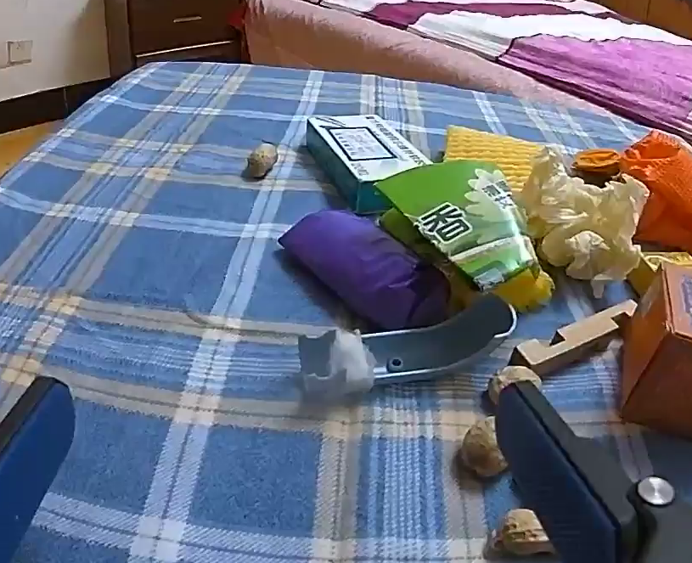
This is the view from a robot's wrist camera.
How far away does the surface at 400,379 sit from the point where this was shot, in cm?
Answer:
Close to 17.3 cm.
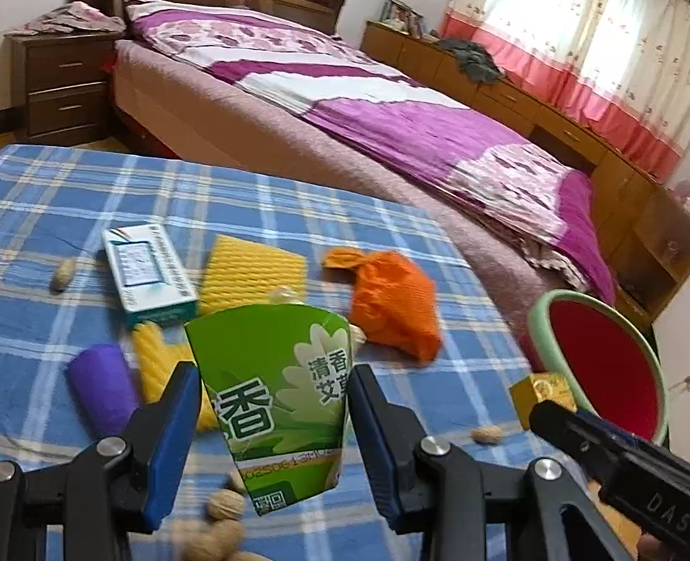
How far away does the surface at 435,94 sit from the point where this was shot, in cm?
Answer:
Close to 205.7 cm.
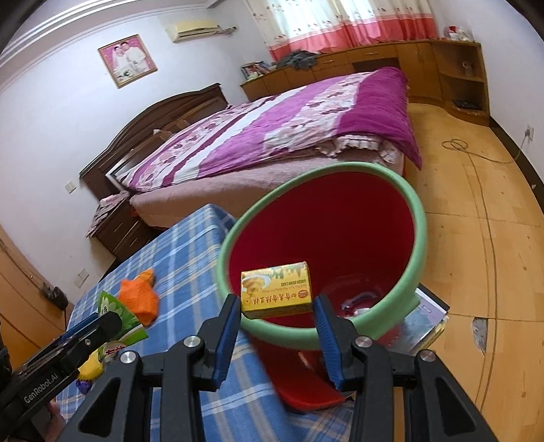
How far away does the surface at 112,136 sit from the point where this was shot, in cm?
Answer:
Close to 169.2 cm.
